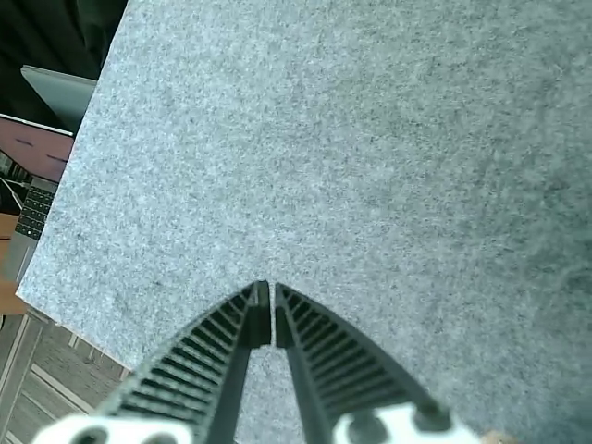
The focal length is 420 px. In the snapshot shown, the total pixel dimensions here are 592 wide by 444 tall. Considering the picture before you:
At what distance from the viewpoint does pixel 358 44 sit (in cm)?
32.1

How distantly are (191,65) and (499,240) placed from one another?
296mm

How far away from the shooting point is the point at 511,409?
0.248 m

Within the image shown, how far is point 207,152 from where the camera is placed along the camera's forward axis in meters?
0.362

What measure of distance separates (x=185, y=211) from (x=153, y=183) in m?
0.046

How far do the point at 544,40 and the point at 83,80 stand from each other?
63.6cm

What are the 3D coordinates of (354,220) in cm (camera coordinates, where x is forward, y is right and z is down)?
(30.2, 4.4, -0.1)

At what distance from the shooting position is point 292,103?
13.24 inches

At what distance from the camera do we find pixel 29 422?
132.4 cm

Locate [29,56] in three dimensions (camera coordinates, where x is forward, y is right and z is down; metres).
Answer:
(0.663, -0.421, -0.263)

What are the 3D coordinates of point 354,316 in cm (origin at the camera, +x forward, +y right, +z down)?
(29.3, 4.3, 6.6)

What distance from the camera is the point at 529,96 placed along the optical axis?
269 millimetres

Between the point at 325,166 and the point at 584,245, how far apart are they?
173 millimetres

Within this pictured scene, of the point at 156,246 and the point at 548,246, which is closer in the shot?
the point at 548,246

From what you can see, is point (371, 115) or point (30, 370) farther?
point (30, 370)

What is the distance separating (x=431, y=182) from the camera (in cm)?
28.5

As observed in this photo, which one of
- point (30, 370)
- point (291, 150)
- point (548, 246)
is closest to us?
point (548, 246)

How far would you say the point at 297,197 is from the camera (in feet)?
1.058

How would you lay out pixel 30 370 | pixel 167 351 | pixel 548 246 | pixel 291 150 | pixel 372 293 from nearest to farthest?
pixel 167 351 → pixel 548 246 → pixel 372 293 → pixel 291 150 → pixel 30 370

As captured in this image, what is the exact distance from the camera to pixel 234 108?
358 millimetres

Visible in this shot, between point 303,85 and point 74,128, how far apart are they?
2.071ft

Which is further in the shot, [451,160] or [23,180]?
[23,180]

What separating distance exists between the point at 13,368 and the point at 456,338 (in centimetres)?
159.7
